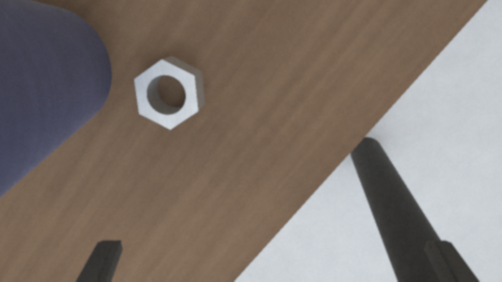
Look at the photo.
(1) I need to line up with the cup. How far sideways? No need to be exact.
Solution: Left: 3 inches.
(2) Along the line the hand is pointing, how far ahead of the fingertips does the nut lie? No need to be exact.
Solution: Approx. 3 inches.
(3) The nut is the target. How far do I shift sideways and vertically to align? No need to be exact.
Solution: Left: 2 inches; up: 1 inch.
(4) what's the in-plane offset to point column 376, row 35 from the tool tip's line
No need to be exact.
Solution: Right: 2 inches; up: 2 inches.
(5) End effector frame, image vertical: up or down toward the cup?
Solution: Up.
